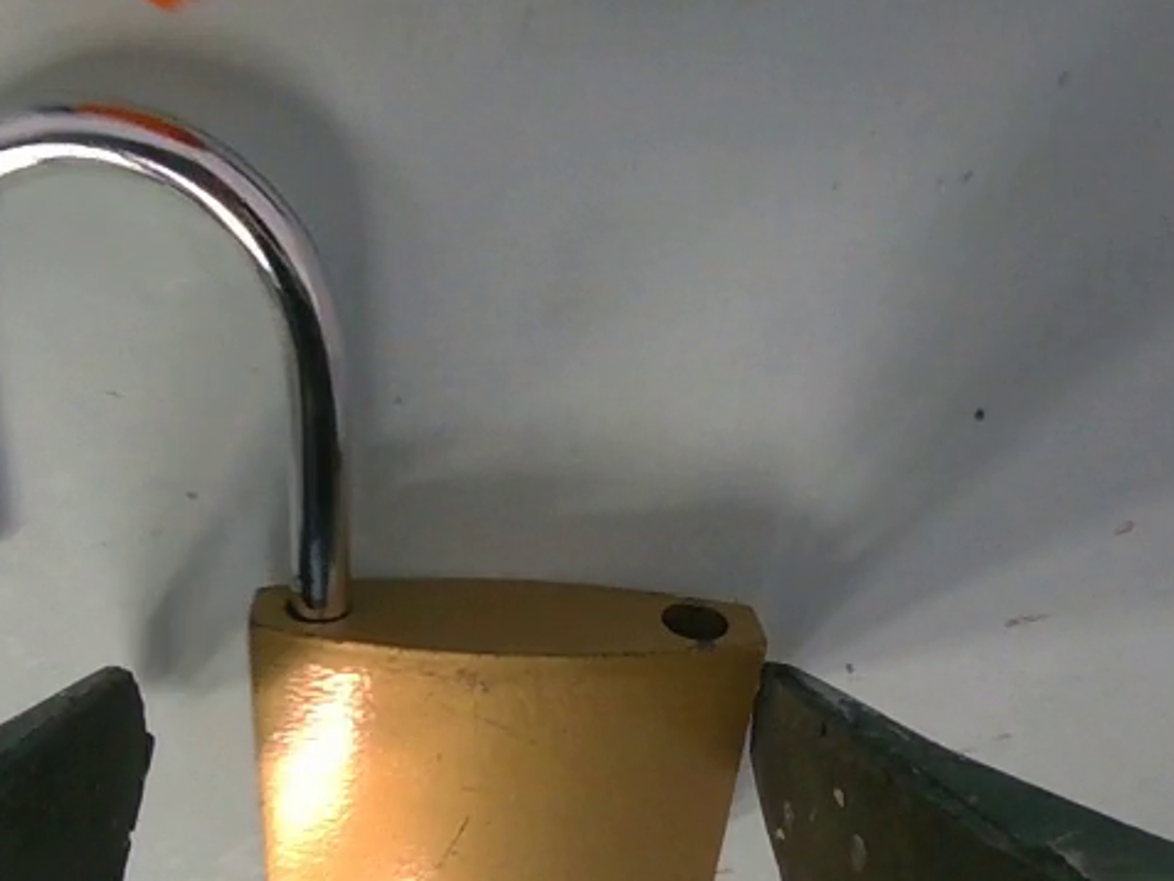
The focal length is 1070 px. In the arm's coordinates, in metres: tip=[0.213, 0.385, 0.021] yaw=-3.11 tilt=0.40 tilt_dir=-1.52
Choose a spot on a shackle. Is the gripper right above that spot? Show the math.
Shackle: at (117, 136)
Spot straight below the gripper: (446, 681)
Error right in the image ≈ -0.035 m
Error up in the image ≈ 0.072 m
Image right, in the arm's axes = (cos(yaw), sin(yaw)) = (cos(-3.11), sin(-3.11)) = (-1.000, -0.032)
Image up, in the arm's axes = (-sin(yaw), cos(yaw)) = (0.032, -1.000)
Move = error right × image right + error up × image up = -0.035 × (-1.000, -0.032) + 0.072 × (0.032, -1.000) = (0.037, -0.071) m
Target = tip + move = (0.213, 0.385) + (0.037, -0.071) = (0.250, 0.314) m
Distance to move = √(0.037² + (-0.071)²) = 0.080 m
Lined up (within 0.02 m)? 0.080 ≥ 0.02, so no
